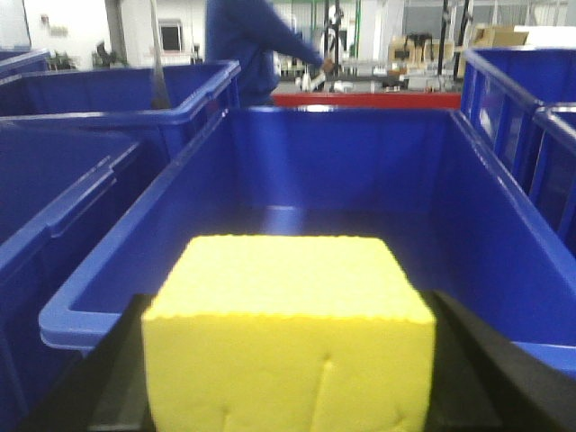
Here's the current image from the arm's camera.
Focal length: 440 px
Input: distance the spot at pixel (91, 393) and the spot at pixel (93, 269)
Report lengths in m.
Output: Roughly 0.28 m in a straight line.
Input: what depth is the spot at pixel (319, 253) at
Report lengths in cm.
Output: Looks like 9 cm.
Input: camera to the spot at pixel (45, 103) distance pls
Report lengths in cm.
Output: Roughly 91 cm from the viewpoint.
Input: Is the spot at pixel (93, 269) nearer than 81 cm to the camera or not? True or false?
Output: True.
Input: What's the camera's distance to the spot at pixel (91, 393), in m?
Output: Maybe 0.07 m.
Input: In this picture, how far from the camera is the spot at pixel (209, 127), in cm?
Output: That's 61 cm.
